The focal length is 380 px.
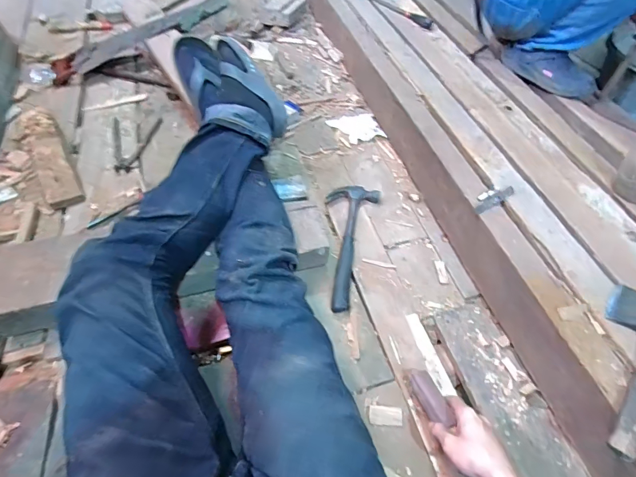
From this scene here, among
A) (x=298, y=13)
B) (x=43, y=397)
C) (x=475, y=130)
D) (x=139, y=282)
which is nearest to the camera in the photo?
(x=139, y=282)

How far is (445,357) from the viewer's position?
69.9cm

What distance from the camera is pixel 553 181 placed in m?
0.790

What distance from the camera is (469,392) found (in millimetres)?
639

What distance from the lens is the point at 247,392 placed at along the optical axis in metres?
0.459

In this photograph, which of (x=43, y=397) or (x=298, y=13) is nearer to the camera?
(x=43, y=397)

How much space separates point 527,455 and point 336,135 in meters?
0.859

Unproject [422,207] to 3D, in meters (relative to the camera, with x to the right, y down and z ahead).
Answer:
(0.259, -0.077, 0.911)

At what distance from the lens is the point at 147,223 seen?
0.569 metres

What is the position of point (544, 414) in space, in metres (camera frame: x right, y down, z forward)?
(0.381, 0.296, 0.605)

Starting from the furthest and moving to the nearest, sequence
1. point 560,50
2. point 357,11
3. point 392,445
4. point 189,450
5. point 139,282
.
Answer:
point 357,11 → point 560,50 → point 392,445 → point 139,282 → point 189,450

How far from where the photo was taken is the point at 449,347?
688 mm

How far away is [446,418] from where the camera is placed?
0.538 m

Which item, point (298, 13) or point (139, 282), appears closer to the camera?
point (139, 282)

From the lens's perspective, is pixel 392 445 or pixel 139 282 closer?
pixel 139 282

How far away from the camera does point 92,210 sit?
0.884 m

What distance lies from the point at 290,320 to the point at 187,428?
0.162 meters

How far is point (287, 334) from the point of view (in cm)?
47.5

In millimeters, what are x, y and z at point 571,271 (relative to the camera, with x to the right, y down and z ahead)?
(452, 59, 638)

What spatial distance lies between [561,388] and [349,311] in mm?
382

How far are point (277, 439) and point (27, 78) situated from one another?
141.2cm

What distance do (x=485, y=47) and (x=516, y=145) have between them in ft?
1.590

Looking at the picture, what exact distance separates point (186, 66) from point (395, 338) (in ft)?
2.484
